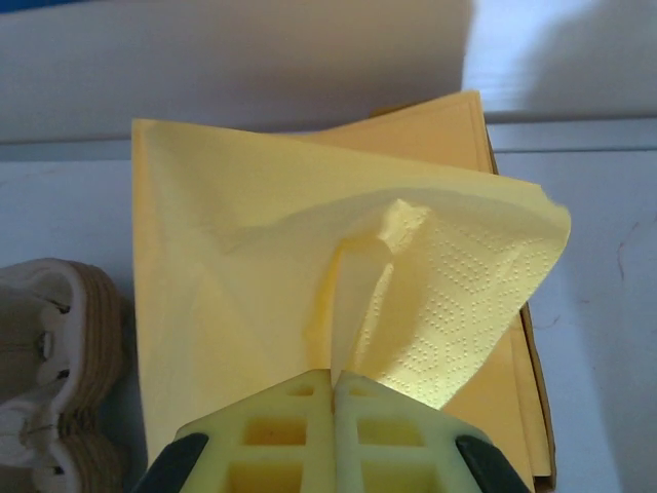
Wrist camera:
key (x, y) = Not in this picture.
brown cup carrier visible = YES.
